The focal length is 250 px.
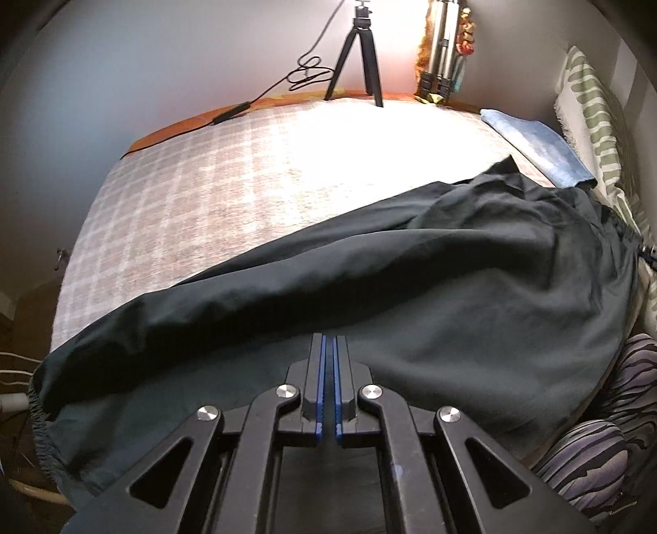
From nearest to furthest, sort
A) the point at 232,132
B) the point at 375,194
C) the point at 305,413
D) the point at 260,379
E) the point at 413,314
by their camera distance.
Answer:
the point at 305,413 < the point at 260,379 < the point at 413,314 < the point at 375,194 < the point at 232,132

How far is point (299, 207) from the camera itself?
0.751ft

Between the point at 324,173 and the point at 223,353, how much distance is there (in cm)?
20.6

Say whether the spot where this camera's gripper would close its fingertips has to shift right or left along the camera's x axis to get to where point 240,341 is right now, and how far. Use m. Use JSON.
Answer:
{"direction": "left", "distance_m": 0.053}

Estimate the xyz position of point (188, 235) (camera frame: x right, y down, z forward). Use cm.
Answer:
(-13.4, -4.0, 21.3)

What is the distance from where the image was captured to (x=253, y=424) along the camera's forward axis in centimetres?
5.9

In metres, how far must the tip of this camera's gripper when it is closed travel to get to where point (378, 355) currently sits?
0.034

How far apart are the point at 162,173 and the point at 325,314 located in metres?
0.309

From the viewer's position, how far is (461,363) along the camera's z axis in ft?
0.444

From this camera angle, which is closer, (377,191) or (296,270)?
(296,270)

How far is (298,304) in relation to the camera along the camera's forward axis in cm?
14.8

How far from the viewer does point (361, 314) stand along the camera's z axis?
0.515 feet

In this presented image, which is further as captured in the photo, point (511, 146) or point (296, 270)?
point (511, 146)

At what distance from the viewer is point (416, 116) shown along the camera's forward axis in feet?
1.187

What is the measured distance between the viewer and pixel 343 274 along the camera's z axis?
0.501ft

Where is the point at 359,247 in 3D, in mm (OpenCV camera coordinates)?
(21, -19, 160)

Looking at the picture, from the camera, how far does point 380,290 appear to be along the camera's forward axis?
0.159 meters

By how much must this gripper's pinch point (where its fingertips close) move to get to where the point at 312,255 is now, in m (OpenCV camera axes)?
(-0.010, -0.048, 0.029)

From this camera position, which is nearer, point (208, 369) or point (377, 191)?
point (208, 369)

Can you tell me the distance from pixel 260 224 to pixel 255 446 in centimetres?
19.4

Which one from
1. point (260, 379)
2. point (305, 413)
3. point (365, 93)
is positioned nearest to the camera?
point (305, 413)

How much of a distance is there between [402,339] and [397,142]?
275 mm

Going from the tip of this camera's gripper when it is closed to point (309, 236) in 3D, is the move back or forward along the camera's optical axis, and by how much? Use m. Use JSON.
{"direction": "forward", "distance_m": 0.052}

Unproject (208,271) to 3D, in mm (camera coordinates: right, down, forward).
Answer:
(-83, -3, 161)

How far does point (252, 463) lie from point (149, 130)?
60.1 centimetres

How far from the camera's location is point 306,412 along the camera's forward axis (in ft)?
0.229

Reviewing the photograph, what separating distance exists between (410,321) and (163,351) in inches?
6.35
